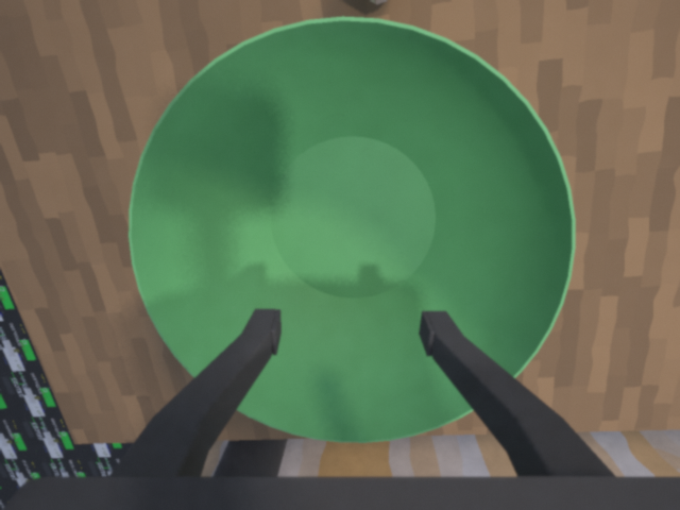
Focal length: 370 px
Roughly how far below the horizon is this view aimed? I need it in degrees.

71

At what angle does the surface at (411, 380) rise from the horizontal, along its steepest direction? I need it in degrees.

76

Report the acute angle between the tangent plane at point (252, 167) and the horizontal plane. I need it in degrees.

50

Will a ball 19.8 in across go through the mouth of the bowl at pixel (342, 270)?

no

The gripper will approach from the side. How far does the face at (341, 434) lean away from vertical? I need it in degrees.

1

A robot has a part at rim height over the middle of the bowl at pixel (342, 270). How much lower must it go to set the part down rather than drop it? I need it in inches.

4.5

